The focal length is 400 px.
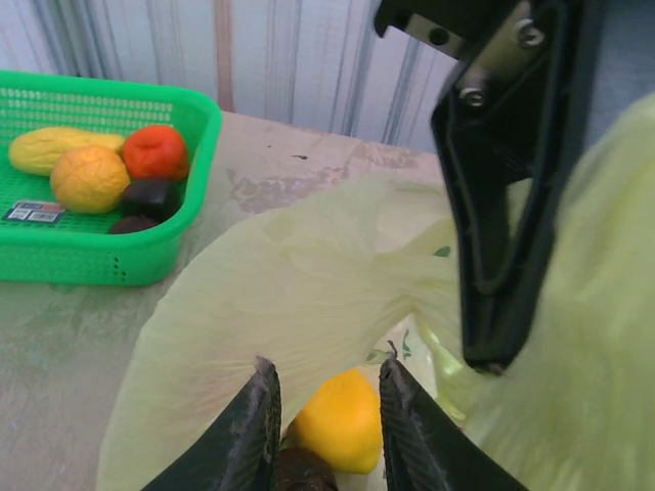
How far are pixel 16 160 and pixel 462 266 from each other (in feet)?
1.74

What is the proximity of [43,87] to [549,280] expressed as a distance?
0.56 metres

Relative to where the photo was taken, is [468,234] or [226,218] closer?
[468,234]

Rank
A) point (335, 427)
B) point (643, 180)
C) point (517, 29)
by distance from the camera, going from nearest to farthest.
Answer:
point (643, 180)
point (517, 29)
point (335, 427)

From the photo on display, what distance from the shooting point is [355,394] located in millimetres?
277

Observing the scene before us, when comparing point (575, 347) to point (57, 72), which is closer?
point (575, 347)

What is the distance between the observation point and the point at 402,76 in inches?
24.85

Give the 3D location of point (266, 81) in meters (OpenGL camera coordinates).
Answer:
(-0.096, 0.273, -0.671)

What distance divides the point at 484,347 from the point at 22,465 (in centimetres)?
33.6

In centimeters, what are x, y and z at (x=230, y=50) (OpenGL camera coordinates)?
(-15.1, 31.3, -64.6)

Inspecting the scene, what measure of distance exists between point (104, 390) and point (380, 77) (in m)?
0.57

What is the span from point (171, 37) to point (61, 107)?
25.7 cm

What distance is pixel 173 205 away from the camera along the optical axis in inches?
16.03

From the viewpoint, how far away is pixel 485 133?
10.1 centimetres

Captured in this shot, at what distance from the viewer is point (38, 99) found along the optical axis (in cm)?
46.2

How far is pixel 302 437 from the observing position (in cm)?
26.9

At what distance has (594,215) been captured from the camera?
60 mm

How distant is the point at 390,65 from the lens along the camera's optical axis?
0.62 m

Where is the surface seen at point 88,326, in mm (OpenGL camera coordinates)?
(-208, -74, -350)

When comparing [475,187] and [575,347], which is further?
[475,187]

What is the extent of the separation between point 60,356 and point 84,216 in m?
0.17

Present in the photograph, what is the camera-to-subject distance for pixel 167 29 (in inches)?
25.10

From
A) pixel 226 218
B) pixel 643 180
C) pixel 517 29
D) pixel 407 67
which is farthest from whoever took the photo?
pixel 407 67
